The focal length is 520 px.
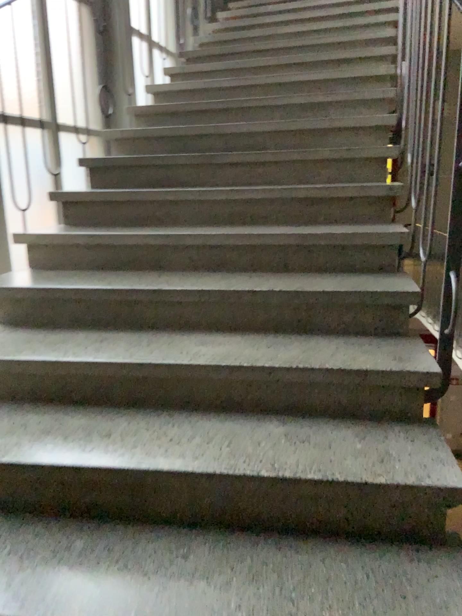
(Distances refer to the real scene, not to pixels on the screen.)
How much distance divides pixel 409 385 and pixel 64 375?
1.02m

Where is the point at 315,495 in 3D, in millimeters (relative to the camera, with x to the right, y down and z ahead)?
(203, 464, 1229)

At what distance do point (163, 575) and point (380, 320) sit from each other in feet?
3.31

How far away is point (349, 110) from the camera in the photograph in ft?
9.54

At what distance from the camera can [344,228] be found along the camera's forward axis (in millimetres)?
1950

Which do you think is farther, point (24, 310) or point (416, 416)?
point (24, 310)

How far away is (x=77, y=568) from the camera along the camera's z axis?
1.15m

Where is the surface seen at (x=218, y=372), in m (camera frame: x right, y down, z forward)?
(-0.03, 0.21, 1.50)

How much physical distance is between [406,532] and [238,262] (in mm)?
1146

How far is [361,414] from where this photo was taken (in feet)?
4.87

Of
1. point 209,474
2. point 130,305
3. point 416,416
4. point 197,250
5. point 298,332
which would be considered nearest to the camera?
point 209,474

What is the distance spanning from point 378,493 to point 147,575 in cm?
55

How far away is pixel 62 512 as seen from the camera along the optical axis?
1.34 m

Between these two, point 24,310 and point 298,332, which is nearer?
point 298,332

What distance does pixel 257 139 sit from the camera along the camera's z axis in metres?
2.79

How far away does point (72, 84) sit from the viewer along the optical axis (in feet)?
9.74

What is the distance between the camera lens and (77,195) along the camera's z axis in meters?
2.49

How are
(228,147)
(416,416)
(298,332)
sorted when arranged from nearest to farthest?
(416,416), (298,332), (228,147)

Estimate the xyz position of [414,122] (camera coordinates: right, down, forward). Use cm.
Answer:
(65, -63, 183)

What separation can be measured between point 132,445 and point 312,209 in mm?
1307

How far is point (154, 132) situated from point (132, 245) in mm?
1209

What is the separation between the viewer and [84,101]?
2.97 m

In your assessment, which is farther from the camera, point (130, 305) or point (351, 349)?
point (130, 305)
